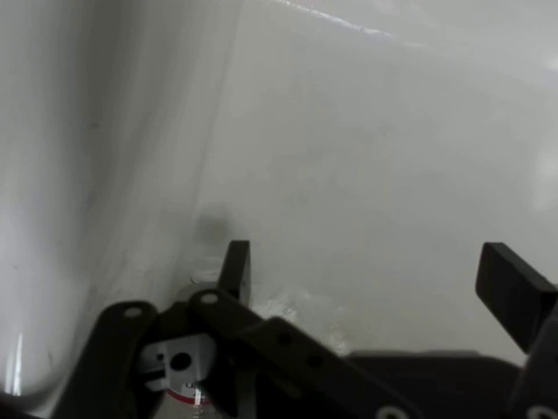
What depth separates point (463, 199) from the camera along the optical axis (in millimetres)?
357

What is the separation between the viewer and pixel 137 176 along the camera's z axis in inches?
13.03

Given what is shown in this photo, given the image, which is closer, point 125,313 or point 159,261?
point 125,313

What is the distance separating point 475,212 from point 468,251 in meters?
0.035

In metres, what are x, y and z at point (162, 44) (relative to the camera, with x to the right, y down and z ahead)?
(-0.083, -0.118, 0.306)

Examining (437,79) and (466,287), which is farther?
(466,287)

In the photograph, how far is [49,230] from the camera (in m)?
0.319

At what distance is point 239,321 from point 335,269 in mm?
270

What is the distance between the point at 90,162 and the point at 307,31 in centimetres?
18.7

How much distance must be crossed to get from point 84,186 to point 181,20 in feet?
0.460

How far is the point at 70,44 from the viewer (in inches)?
11.47

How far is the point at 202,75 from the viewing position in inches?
12.65

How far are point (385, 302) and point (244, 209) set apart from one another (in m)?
0.150

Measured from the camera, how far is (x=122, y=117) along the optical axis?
1.028 ft

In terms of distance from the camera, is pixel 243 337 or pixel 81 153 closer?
pixel 243 337

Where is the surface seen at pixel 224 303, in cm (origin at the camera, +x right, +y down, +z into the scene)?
(-1.5, 2.5, 11.5)

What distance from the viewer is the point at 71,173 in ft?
1.027

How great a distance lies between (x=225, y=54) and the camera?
1.047 feet

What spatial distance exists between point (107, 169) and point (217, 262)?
114 mm

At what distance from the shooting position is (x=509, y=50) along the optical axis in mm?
326

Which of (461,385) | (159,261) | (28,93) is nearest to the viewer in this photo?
(461,385)

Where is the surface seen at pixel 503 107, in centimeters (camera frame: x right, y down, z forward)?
(17.9, -8.1, 33.8)

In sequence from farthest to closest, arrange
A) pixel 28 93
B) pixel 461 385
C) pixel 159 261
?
pixel 159 261 → pixel 28 93 → pixel 461 385
